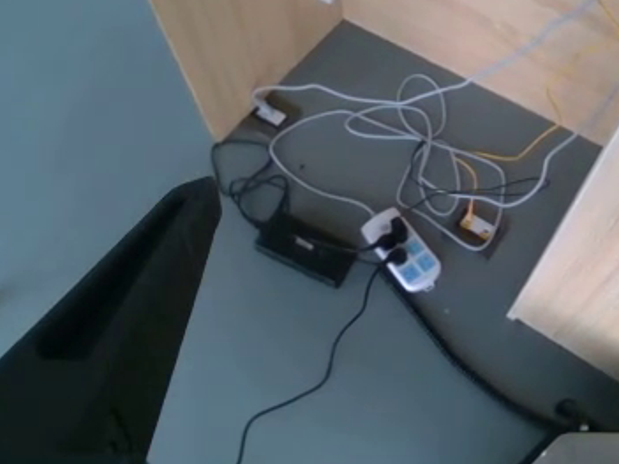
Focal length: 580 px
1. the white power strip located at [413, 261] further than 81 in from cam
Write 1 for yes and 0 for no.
0
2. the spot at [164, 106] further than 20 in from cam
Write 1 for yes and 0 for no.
1
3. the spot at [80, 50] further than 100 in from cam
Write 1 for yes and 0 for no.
0
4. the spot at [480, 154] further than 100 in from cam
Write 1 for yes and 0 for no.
0
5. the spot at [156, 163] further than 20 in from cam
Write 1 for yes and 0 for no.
1
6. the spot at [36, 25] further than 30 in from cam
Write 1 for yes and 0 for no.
1
